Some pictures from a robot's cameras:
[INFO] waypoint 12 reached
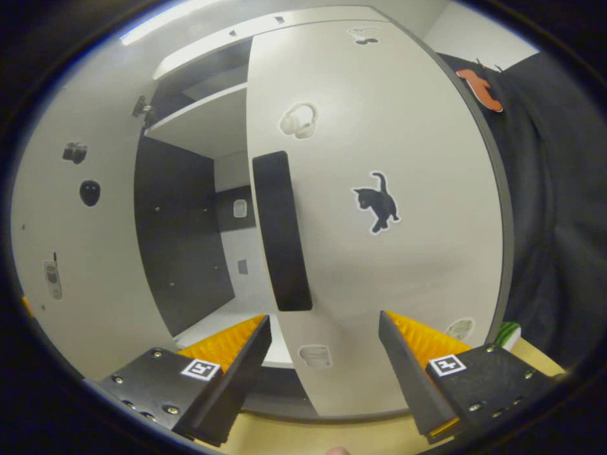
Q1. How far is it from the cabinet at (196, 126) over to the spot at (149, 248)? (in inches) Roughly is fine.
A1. 11 inches

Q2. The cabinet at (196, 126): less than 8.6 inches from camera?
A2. no

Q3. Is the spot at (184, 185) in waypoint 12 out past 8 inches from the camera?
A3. yes

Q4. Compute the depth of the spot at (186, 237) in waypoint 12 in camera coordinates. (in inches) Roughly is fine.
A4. 16 inches

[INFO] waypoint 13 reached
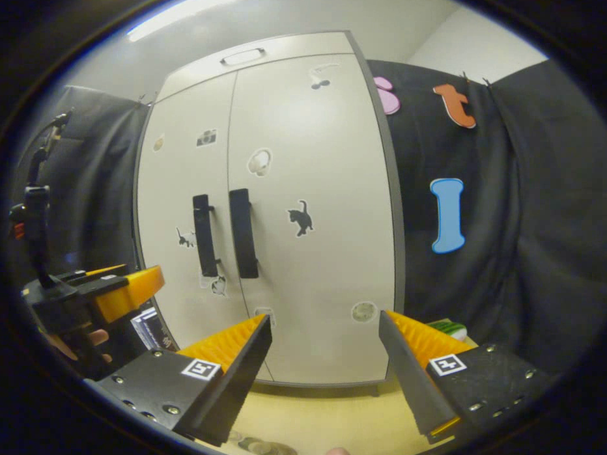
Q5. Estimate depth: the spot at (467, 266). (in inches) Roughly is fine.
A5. 23 inches

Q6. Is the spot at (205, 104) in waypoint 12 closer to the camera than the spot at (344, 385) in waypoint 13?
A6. yes

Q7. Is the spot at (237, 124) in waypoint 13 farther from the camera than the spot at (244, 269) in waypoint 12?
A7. no

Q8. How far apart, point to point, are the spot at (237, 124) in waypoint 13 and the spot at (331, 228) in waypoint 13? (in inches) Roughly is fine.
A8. 11 inches

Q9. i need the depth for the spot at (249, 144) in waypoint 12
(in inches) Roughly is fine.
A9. 8 inches

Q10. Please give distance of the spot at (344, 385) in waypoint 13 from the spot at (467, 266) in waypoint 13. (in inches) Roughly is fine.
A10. 24 inches

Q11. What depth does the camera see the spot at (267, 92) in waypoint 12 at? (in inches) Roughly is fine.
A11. 8 inches

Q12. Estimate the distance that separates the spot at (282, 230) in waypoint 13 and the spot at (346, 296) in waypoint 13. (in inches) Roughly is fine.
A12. 6 inches

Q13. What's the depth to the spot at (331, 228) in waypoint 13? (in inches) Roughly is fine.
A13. 12 inches

